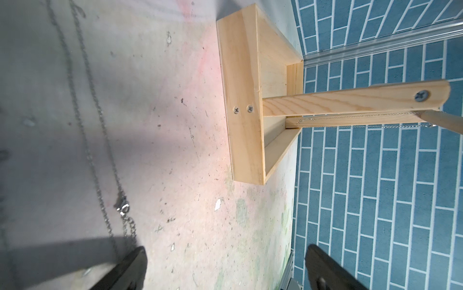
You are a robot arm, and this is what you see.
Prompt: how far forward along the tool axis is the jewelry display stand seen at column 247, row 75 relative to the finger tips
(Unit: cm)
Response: 10.0

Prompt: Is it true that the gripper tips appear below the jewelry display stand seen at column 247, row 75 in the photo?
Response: yes

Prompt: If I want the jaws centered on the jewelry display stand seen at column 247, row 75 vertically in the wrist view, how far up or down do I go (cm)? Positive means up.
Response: 8.2

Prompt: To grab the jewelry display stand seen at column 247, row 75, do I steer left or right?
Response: right

